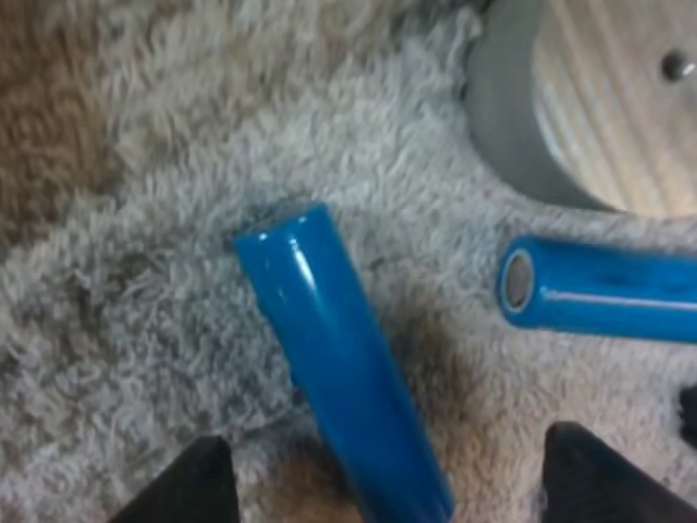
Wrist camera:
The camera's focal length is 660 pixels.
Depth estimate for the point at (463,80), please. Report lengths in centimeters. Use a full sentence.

In this image, the depth of the point at (463,80) is roughly 12.4 centimetres.

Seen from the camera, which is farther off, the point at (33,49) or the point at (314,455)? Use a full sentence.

Between the point at (33,49) and the point at (314,455), the one lying at greater depth is the point at (314,455).

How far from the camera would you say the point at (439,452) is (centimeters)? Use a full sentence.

Measured from the camera, the point at (439,452) is 13.9 centimetres away.

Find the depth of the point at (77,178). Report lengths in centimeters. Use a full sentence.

The range from the camera to the point at (77,178) is 11.5 centimetres.

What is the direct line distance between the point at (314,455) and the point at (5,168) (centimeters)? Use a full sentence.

The distance separating the point at (314,455) and the point at (5,168) is roughly 7.7 centimetres.

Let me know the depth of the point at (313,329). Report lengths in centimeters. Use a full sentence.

In camera coordinates, the point at (313,329) has a depth of 11.3 centimetres.

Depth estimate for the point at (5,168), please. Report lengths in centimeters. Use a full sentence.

Relative to the camera, the point at (5,168) sits at a depth of 11.2 centimetres.

